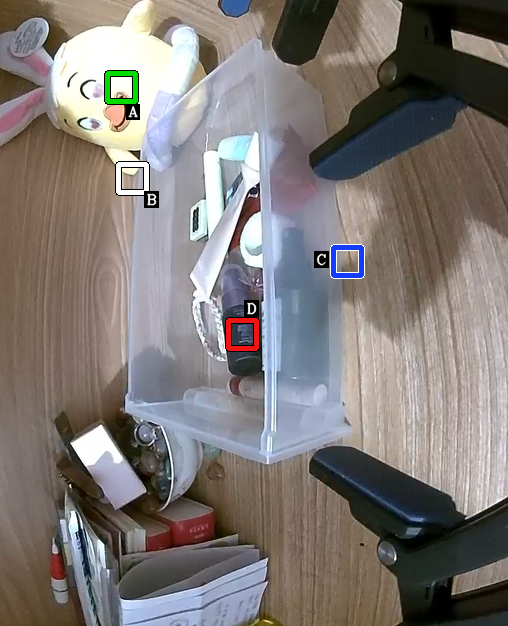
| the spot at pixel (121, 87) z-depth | 0.272 meters. |
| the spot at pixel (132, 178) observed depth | 0.413 meters. |
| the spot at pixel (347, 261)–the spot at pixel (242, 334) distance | 0.084 meters. |
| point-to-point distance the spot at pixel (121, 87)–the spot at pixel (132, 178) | 0.151 meters. |
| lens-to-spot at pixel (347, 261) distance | 0.224 meters. |
